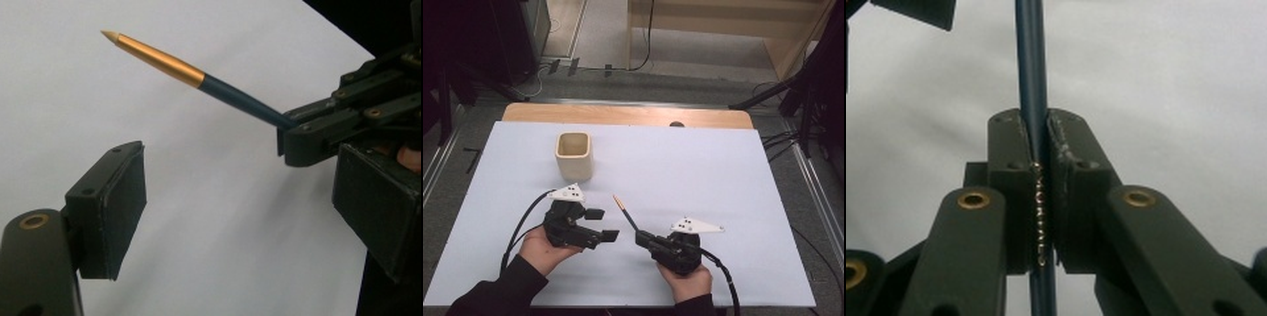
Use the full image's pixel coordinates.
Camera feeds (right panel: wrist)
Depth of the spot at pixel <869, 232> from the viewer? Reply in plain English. About 209 millimetres.
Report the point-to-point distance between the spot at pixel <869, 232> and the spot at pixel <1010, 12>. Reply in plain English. About 191 millimetres, straight-line.
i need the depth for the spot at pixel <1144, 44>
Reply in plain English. The depth is 216 millimetres.
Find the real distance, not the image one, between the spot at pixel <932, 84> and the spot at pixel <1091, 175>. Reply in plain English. Roughly 226 millimetres in a straight line.
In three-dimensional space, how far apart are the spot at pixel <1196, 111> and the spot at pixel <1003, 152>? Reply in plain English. 119 millimetres
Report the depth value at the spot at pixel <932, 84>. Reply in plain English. I'd say 274 millimetres.
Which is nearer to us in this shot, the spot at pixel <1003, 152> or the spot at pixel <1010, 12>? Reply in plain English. The spot at pixel <1003, 152>.
